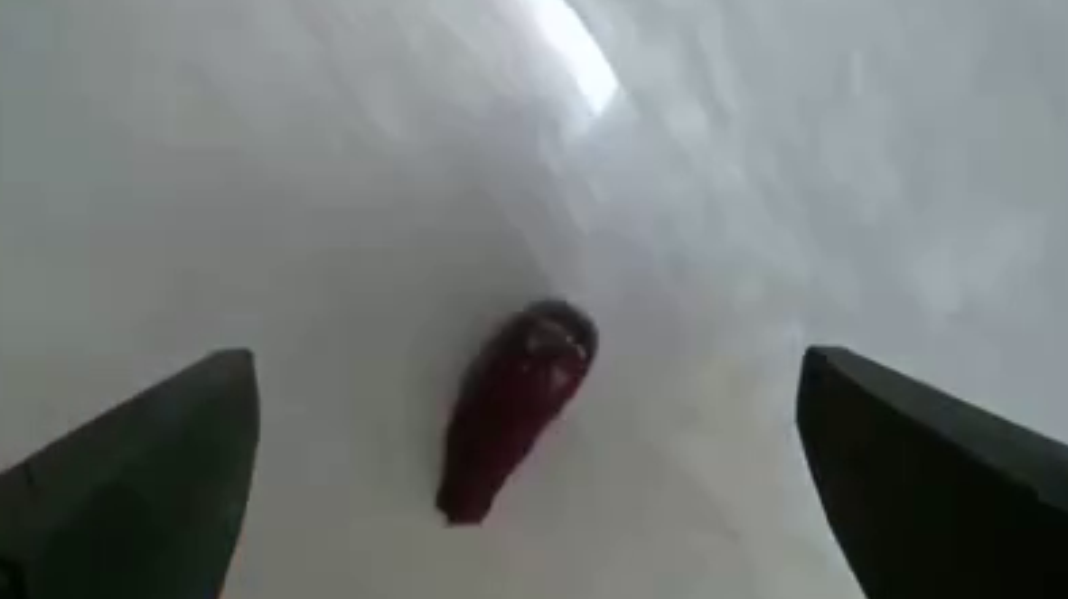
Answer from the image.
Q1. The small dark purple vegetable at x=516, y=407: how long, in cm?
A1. 5.6 centimetres.

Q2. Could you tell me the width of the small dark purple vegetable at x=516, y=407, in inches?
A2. 0.9 inches.

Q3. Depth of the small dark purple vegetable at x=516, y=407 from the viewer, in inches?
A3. 7.7 inches.

